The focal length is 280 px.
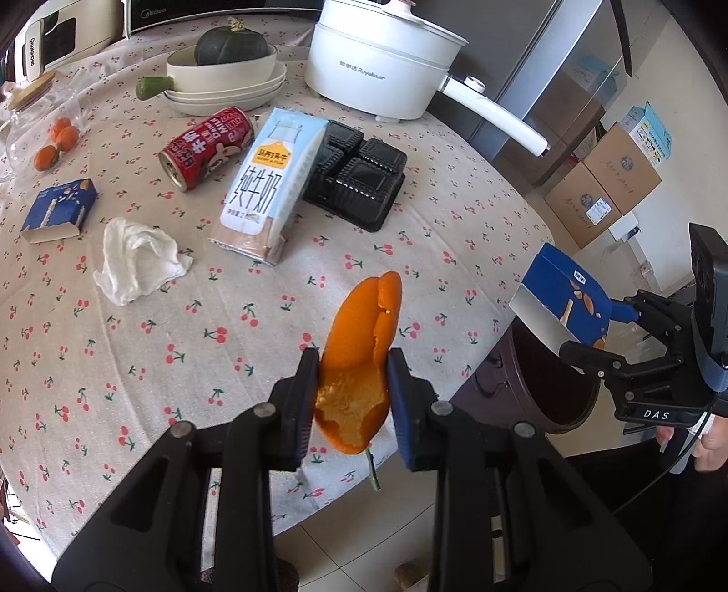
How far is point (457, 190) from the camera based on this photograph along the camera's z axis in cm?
32.8

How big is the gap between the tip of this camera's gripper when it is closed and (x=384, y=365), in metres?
0.03

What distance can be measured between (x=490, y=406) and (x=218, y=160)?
41.4 cm

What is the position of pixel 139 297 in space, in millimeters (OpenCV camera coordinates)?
(-160, 8, 167)

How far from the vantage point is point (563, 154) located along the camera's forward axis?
0.88 metres

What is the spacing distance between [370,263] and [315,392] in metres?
0.14

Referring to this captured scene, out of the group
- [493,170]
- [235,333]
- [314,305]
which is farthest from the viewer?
[493,170]

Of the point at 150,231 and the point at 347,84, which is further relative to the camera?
the point at 347,84

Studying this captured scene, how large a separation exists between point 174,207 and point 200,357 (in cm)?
14.0

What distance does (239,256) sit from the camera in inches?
8.18

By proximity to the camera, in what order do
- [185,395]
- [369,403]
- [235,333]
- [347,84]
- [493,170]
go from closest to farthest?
[369,403] < [185,395] < [235,333] < [347,84] < [493,170]

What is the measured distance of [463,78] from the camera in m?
0.45

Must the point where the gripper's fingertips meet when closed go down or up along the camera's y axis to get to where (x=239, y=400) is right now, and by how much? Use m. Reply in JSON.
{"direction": "down", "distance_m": 0.038}

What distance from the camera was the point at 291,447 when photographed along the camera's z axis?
0.07 metres

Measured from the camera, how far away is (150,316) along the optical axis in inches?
6.48

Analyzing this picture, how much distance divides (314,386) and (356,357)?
2.0cm

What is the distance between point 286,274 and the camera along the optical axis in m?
0.21

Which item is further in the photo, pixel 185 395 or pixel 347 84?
pixel 347 84

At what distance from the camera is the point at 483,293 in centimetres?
24.8

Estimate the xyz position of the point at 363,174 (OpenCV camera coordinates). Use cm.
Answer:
(1.0, -9.8, 23.3)

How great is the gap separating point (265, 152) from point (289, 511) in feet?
0.85

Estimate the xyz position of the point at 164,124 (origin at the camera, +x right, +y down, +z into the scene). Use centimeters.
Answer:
(-23.6, -20.4, 24.9)

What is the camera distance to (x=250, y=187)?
0.18 m

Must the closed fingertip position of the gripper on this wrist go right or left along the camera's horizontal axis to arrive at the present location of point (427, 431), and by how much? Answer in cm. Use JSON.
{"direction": "right", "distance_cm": 2.2}

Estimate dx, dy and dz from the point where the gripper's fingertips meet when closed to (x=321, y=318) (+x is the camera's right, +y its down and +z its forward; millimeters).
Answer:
(-22, -12, 71)

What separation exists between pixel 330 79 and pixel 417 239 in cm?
27.0
